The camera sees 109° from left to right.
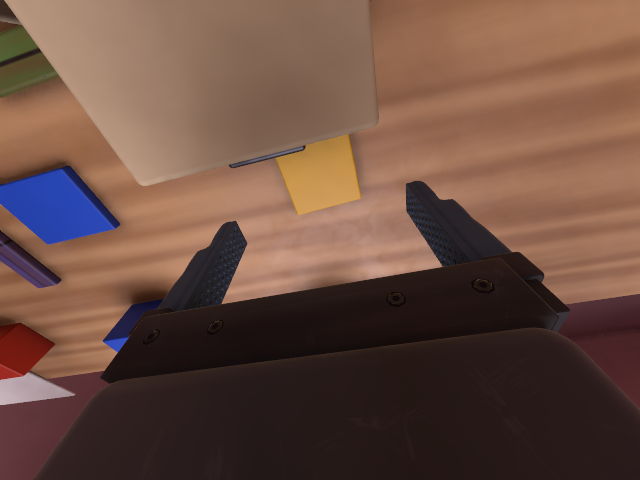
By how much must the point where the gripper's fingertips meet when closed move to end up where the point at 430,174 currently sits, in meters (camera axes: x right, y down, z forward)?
(0.103, -0.045, 0.062)

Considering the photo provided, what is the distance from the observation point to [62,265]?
0.27 meters

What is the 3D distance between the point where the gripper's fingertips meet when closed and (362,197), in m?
0.09

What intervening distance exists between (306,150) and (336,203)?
0.183 ft

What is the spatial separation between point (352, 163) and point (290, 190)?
0.198ft

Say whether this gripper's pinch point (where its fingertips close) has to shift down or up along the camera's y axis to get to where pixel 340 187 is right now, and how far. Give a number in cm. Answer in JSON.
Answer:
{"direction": "up", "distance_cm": 3.2}

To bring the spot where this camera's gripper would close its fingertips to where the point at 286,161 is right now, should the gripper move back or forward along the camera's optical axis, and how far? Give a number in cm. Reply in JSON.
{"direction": "forward", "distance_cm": 4.4}

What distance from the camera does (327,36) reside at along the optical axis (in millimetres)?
95

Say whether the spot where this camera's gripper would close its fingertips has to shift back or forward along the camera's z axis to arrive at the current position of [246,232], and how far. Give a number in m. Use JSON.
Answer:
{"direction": "forward", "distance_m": 0.097}

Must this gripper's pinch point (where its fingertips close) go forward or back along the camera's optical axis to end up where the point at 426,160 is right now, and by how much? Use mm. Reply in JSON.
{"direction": "forward", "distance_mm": 54}

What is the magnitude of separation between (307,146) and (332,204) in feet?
0.19

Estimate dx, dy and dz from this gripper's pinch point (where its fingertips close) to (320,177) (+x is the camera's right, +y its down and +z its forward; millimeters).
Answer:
(0, -40, 52)

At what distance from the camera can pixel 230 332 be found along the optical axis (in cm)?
6.2

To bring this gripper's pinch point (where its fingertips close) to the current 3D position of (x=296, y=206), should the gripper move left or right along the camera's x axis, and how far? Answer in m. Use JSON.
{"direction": "left", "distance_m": 0.023}

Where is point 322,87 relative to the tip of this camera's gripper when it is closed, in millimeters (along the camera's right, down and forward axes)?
(1, -54, -47)

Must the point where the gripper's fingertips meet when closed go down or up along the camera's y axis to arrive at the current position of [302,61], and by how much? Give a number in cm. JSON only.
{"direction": "up", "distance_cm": 6.2}

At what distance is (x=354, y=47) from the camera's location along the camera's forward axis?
0.318 feet

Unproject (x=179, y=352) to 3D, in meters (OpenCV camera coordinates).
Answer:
(-0.037, 0.030, 0.061)

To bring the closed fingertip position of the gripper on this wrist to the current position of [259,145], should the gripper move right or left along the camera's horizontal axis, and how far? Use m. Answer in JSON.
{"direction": "left", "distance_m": 0.032}

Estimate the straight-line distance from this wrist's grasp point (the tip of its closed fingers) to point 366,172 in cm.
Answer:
8.8
